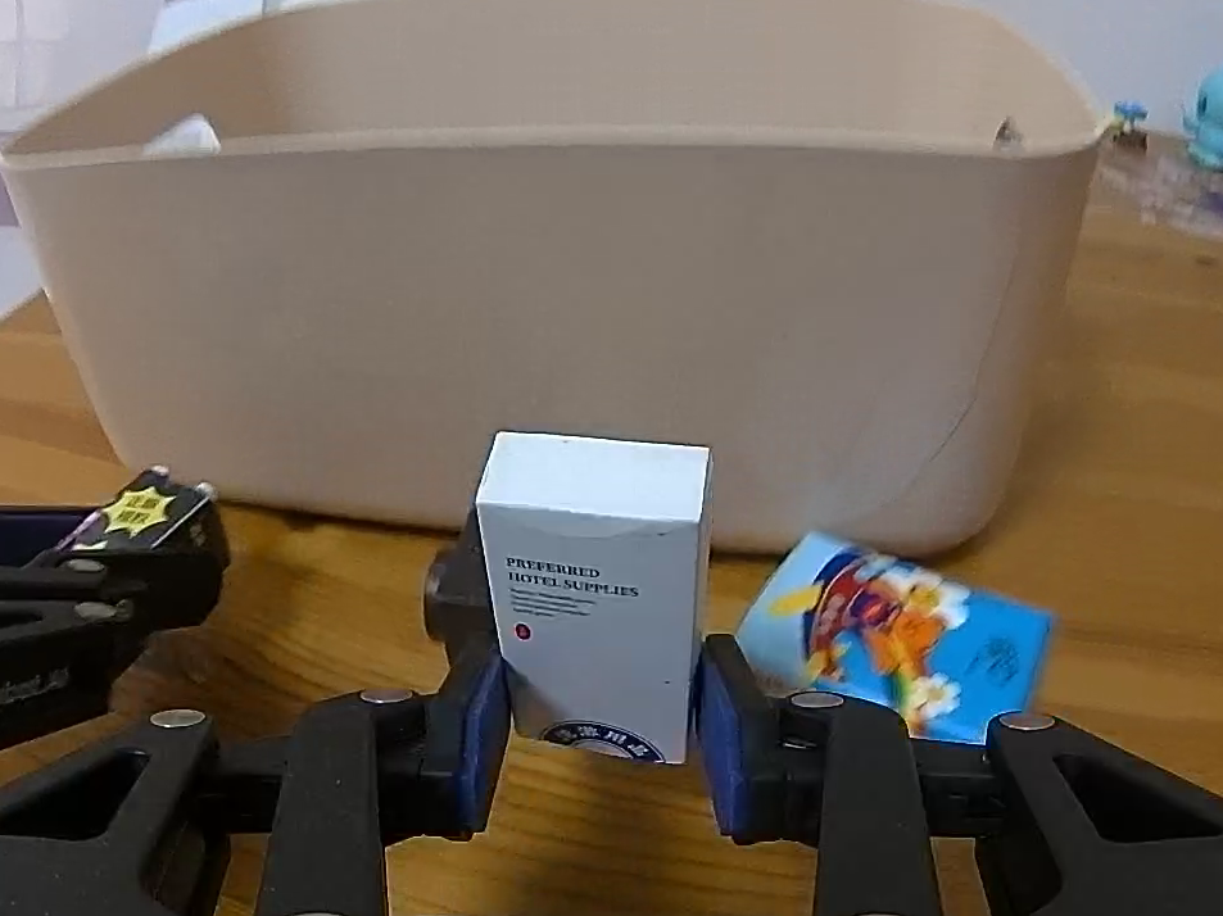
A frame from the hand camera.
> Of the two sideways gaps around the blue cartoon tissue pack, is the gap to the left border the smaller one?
no
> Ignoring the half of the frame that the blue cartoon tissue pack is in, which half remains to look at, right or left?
left
